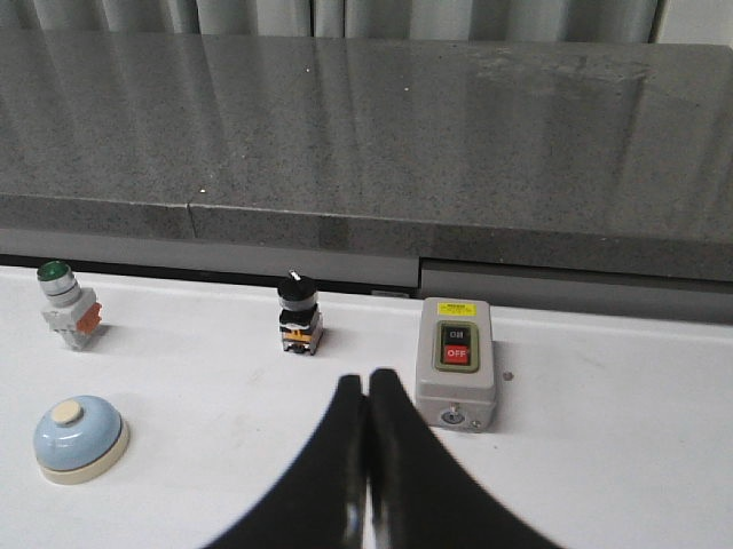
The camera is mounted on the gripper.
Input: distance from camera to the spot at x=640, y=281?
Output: It's about 0.499 m away.
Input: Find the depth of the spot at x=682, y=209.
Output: The camera is 0.493 m from the spot at x=682, y=209.
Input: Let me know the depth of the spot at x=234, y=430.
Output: Somewhere near 0.429 m.
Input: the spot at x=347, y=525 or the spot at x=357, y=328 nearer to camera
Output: The spot at x=347, y=525 is the nearer one.
